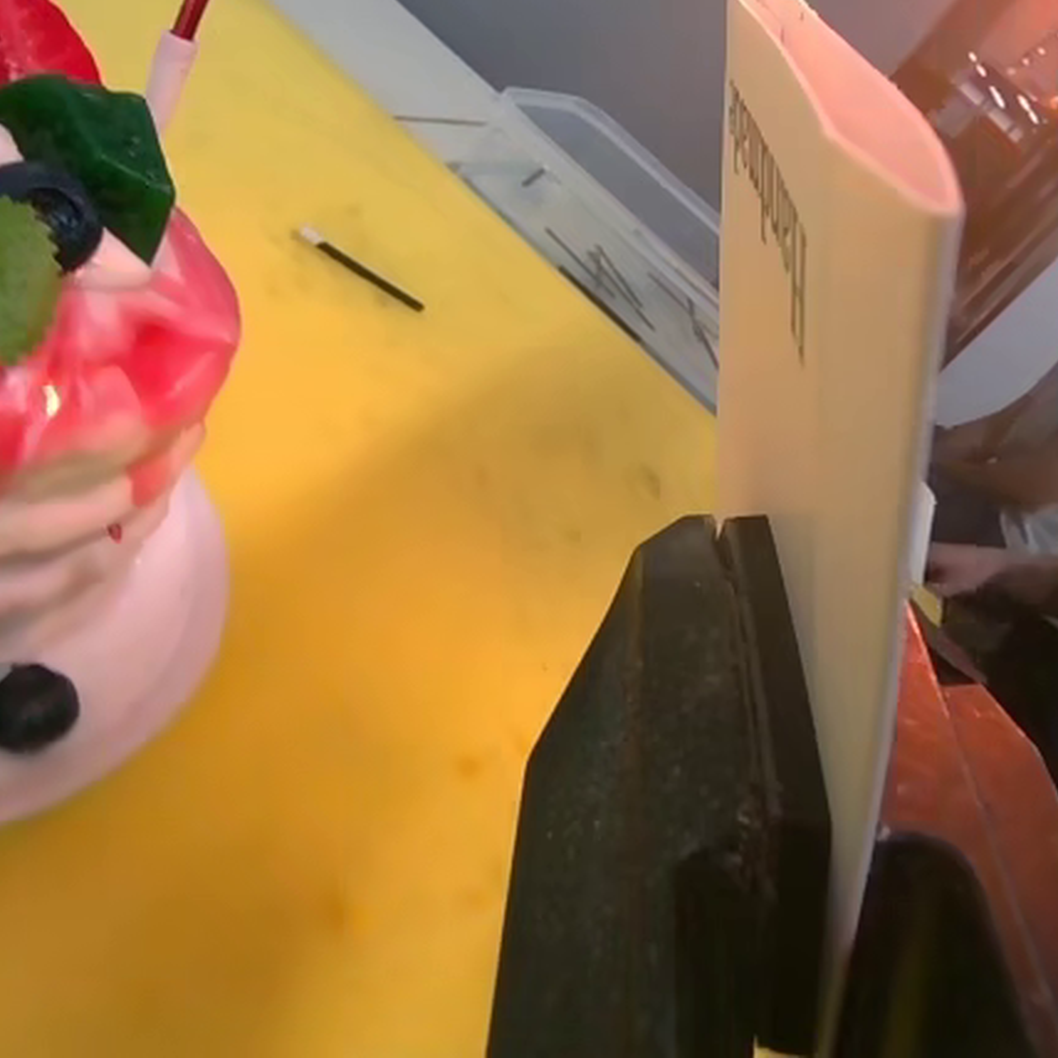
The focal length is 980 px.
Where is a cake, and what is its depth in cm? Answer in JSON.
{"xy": [53, 310], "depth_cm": 11.4}
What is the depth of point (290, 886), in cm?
16.0
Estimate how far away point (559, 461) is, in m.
0.331
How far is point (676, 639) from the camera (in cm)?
6.8
